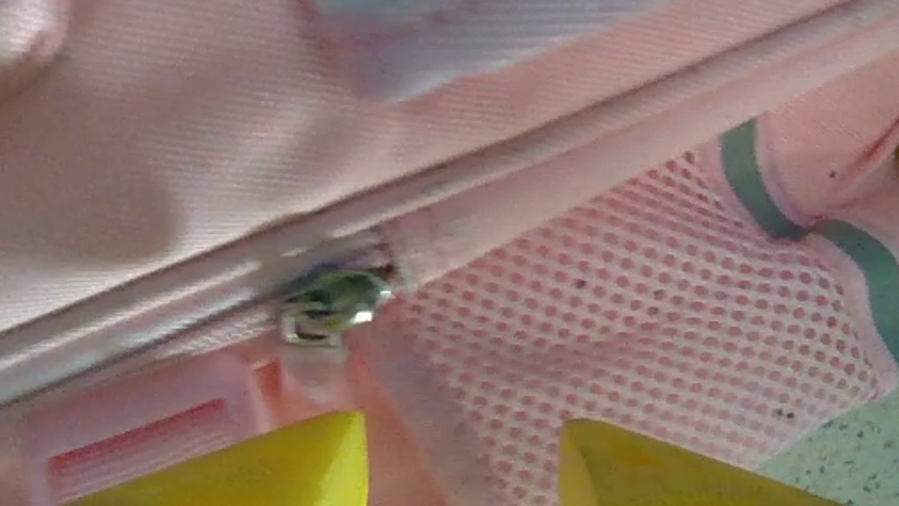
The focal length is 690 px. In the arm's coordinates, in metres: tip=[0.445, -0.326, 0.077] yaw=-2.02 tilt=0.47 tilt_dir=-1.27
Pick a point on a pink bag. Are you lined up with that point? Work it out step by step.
Pink bag: pixel (588, 160)
Going straight down, the gripper lands at: (423, 397)
Error right in the image ≈ 0.024 m
Error up in the image ≈ 0.037 m
Image right, in the arm's axes = (cos(yaw), sin(yaw)) = (cos(-2.02), sin(-2.02)) = (-0.434, -0.901)
Image up, in the arm's axes = (-sin(yaw), cos(yaw)) = (0.901, -0.434)
Move = error right × image right + error up × image up = 0.024 × (-0.434, -0.901) + 0.037 × (0.901, -0.434) = (0.023, -0.038) m
Goal = tip + move = (0.445, -0.326) + (0.023, -0.038) = (0.468, -0.364) m
Length of the move = √(0.023² + (-0.038)²) = 0.044 m
Lined up (within 0.02 m)? 0.044 ≥ 0.02, so no
